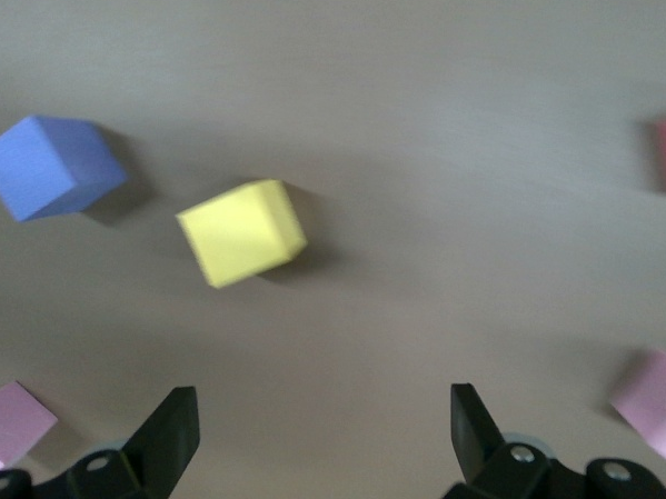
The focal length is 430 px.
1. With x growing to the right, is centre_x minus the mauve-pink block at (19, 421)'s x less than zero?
No
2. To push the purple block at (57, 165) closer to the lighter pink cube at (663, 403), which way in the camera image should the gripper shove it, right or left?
Right
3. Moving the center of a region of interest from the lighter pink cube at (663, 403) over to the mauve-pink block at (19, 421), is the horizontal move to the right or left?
Left
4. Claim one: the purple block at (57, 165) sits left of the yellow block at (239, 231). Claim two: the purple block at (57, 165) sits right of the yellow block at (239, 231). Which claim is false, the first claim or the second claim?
The second claim
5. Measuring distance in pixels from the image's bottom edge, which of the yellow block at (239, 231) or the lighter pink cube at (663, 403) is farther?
The yellow block
